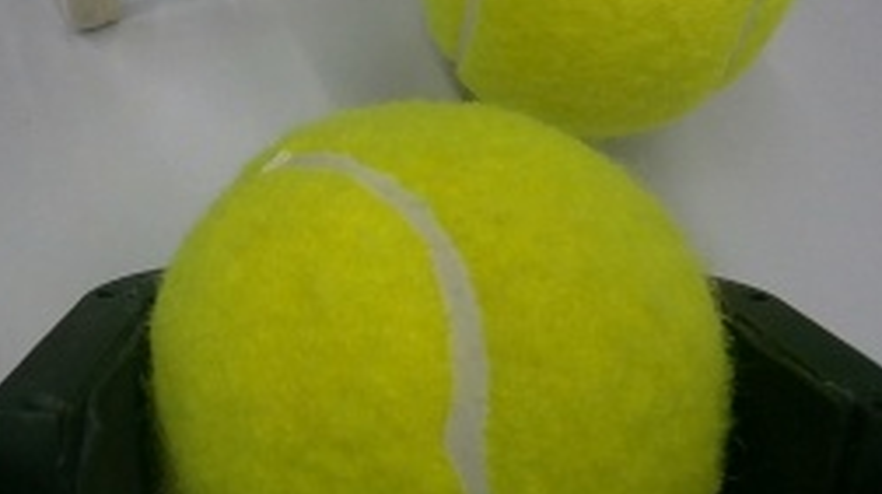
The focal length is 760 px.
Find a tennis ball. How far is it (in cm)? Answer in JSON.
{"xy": [439, 355], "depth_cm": 6.5}
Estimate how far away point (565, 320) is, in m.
0.066
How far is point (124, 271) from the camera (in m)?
0.148
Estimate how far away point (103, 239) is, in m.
0.150
